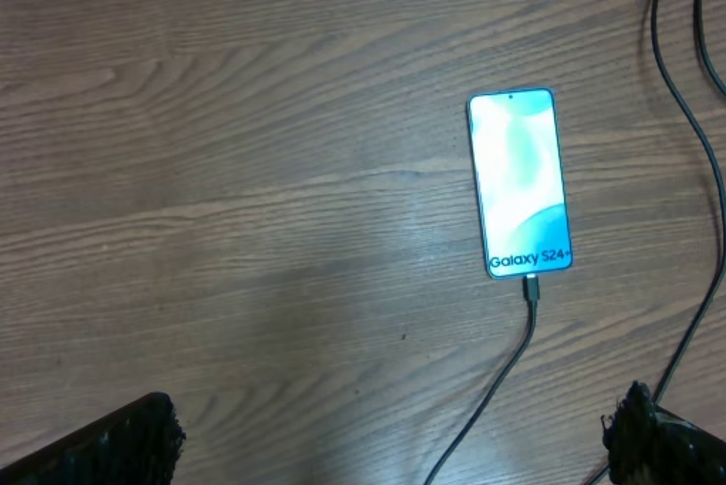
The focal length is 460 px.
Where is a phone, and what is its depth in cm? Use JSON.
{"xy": [510, 114], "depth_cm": 39.6}
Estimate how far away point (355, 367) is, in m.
0.396
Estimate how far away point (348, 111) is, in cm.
39.5
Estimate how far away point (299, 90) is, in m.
0.392
